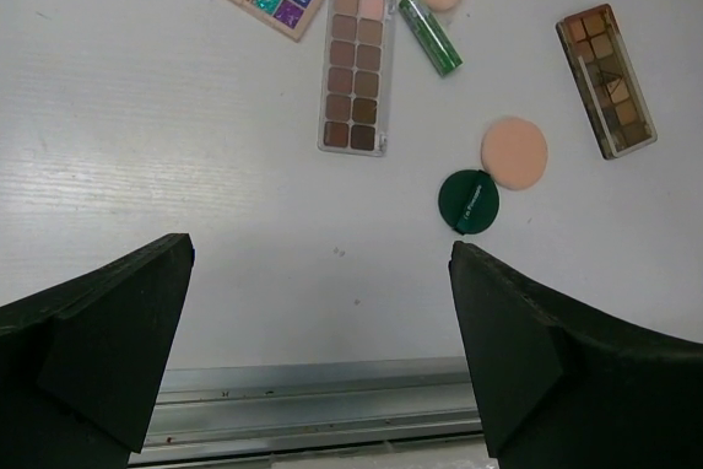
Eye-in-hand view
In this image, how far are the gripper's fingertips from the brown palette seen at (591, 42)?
About 15.1 inches straight-line.
